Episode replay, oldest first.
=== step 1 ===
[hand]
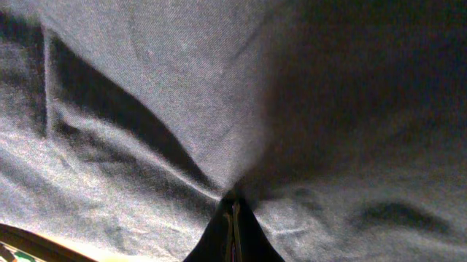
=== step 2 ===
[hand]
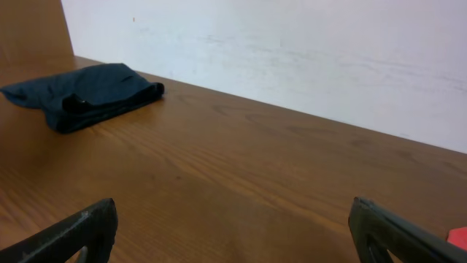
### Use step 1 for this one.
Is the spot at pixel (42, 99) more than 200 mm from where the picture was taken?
no

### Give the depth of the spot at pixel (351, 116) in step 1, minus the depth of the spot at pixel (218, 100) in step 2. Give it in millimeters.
-557 mm

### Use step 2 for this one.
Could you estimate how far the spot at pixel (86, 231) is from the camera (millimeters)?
about 76 mm

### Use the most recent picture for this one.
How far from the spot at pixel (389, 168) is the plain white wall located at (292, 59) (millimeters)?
about 308 mm

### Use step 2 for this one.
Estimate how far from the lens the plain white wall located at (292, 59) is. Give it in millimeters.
about 562 mm

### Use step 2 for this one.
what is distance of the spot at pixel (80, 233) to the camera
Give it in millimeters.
about 74 mm

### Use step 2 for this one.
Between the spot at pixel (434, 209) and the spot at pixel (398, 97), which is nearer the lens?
the spot at pixel (434, 209)

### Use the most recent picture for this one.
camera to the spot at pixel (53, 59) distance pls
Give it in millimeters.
about 856 mm

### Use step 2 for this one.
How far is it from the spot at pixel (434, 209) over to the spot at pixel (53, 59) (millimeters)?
about 1140 mm

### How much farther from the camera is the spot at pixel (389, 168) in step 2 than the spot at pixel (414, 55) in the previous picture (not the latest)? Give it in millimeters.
361 mm

